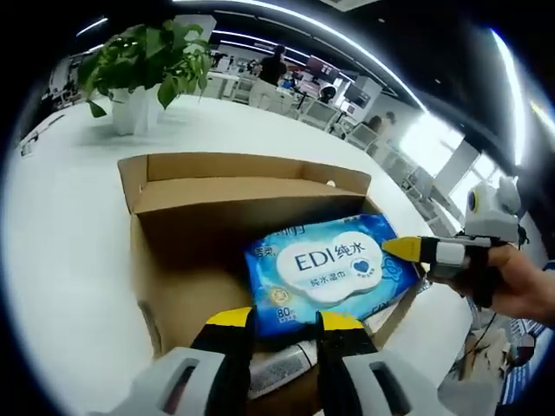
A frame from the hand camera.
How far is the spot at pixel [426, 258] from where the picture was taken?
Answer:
I'd estimate 138 mm.
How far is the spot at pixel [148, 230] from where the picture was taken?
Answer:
I'd estimate 108 mm.
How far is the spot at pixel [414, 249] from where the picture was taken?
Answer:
I'd estimate 149 mm.
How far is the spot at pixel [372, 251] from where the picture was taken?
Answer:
I'd estimate 172 mm.
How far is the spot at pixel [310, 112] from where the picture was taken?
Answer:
I'd estimate 2113 mm.
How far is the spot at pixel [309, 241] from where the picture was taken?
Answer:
I'd estimate 178 mm.
